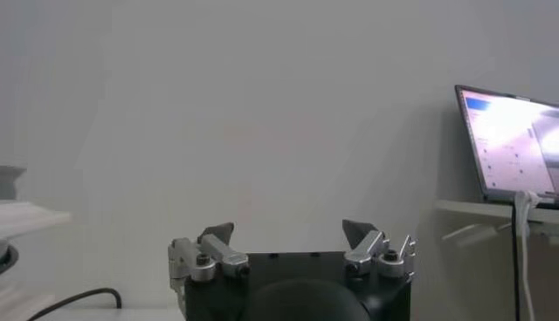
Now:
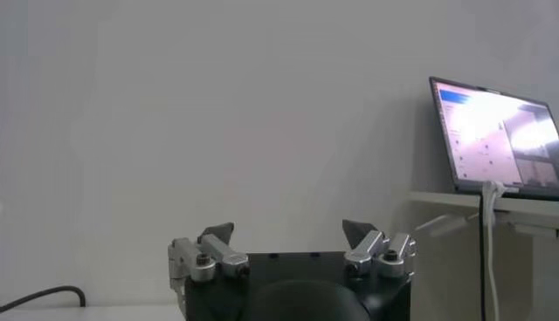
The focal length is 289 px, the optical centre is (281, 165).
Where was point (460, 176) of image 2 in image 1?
[489, 185]
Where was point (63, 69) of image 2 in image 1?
[103, 83]
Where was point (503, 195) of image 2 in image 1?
[537, 206]
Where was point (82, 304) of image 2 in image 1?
[118, 306]
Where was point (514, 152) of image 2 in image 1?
[547, 161]
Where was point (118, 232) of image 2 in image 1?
[151, 237]
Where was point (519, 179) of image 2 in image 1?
[551, 188]
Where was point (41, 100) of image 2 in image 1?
[84, 112]
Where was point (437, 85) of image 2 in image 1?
[463, 92]
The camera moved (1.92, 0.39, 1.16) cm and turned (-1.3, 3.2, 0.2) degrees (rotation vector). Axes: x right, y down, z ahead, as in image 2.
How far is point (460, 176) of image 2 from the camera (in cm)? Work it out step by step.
Match in image 1: (489, 185)
Lens distortion: small
With the camera's turn undone = (489, 185) rotated by (1.3, -3.2, -0.2) degrees = (465, 177)
Parallax in x = 465 − 460 = 5 px, too small to triangulate
Estimated depth ≈ 57.2 cm
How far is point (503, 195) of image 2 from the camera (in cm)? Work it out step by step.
Match in image 1: (537, 206)
Lens distortion: small
With the camera's turn undone = (537, 206) rotated by (1.3, -3.2, -0.2) degrees = (509, 197)
Parallax in x = 509 − 503 = 6 px, too small to triangulate
Estimated depth ≈ 44.3 cm
